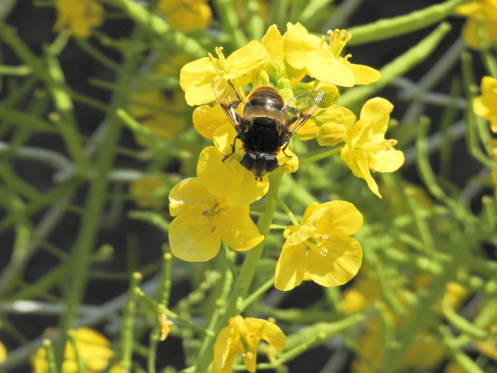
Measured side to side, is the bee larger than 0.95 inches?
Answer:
no
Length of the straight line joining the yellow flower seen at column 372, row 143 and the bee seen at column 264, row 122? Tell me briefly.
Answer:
approx 0.6 inches
